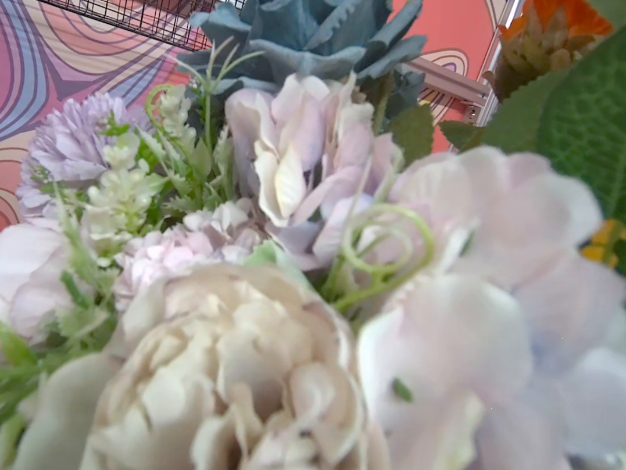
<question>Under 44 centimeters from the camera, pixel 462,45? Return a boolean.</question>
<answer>false</answer>
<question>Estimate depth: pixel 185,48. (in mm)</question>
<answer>approx. 471 millimeters</answer>
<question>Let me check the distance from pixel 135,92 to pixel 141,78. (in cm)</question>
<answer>approx. 1.7 centimeters</answer>
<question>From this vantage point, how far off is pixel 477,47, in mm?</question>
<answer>approx. 740 millimeters</answer>
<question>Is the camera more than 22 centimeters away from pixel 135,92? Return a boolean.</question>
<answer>true</answer>
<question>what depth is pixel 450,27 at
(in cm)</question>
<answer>approx. 69.5 centimeters</answer>
